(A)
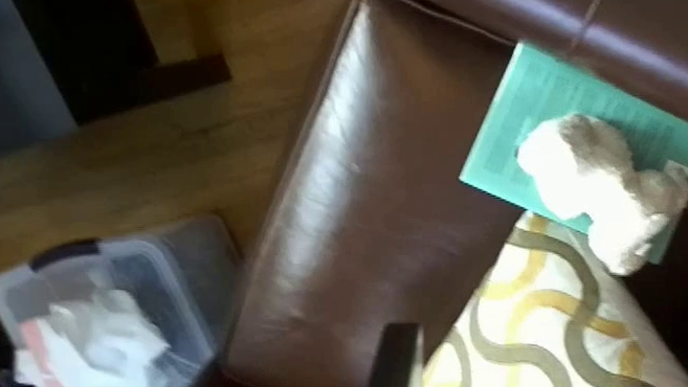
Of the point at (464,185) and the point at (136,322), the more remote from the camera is the point at (136,322).
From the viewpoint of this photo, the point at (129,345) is 1.20 m away.
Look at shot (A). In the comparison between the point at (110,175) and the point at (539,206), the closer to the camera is the point at (539,206).
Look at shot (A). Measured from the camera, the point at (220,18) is 1.34 m away.
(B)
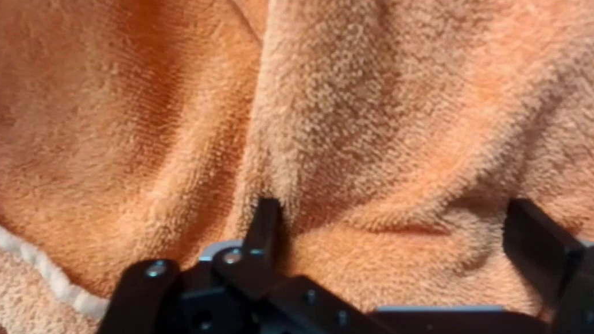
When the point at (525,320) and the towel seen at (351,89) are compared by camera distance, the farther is the towel seen at (351,89).
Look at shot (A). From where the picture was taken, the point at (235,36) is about 1.34 m away.
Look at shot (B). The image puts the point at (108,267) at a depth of 0.15 m.
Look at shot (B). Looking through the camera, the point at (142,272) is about 0.11 m away.
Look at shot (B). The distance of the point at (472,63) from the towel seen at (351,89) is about 0.05 m.
